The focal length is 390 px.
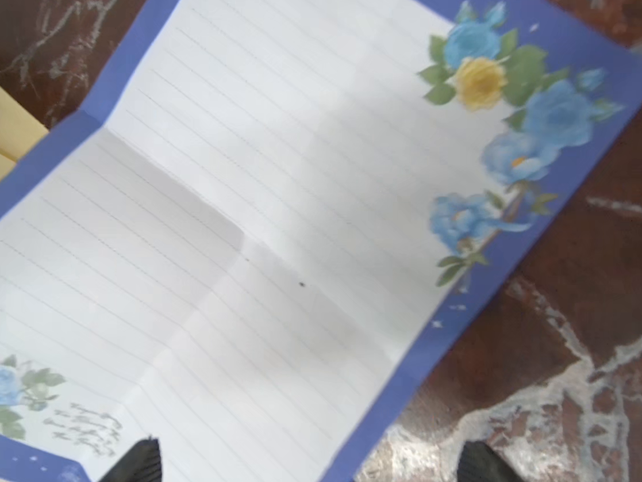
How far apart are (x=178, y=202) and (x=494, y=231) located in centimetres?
12.6

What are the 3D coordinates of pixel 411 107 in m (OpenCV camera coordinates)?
(0.034, -0.047, 0.148)

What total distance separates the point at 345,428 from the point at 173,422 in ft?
0.229

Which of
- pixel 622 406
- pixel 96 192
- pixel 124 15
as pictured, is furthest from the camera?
pixel 124 15

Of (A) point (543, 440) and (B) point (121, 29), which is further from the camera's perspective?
(B) point (121, 29)

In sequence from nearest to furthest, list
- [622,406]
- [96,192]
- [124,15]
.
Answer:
[622,406], [96,192], [124,15]

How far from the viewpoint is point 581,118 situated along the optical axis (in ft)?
0.436

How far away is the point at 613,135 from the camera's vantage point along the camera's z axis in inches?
5.13

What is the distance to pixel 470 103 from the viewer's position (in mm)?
142

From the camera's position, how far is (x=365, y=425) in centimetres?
15.2

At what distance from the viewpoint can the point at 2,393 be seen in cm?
13.8

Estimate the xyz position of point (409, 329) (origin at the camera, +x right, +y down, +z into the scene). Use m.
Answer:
(0.033, 0.031, 0.149)

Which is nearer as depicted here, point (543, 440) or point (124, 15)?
point (543, 440)

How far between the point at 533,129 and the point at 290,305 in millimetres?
108

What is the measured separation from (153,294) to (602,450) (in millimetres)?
168

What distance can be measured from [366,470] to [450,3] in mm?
168

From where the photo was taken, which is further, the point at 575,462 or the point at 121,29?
the point at 121,29

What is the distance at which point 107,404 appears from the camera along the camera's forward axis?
15.4cm

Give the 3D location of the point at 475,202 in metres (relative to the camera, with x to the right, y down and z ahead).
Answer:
(0.056, -0.013, 0.142)

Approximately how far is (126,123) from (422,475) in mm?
187

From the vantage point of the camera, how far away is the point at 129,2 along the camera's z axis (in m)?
0.184

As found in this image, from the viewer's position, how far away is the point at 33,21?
20.2 centimetres

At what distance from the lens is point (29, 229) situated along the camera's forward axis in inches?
5.35
